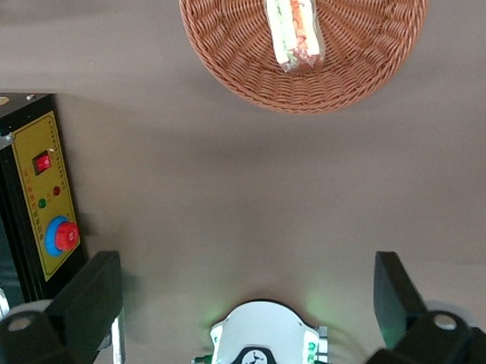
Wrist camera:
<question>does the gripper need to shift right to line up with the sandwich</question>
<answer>yes</answer>
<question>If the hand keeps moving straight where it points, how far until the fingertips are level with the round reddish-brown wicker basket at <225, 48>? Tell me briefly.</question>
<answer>Estimated 41.6 centimetres.</answer>
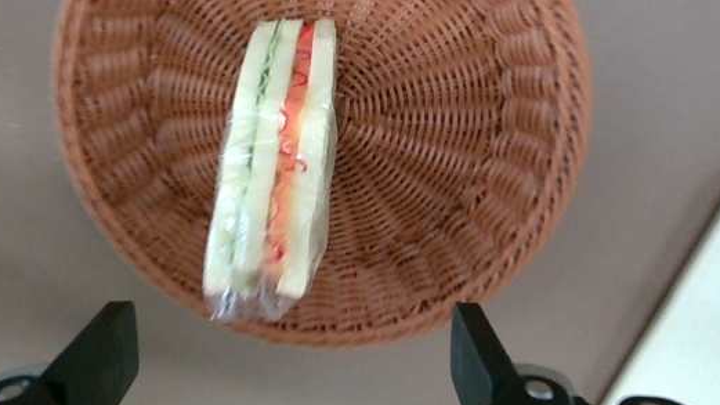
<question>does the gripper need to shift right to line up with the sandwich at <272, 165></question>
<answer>no</answer>
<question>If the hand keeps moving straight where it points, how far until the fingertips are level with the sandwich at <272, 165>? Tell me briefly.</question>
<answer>Estimated 10.4 centimetres.</answer>
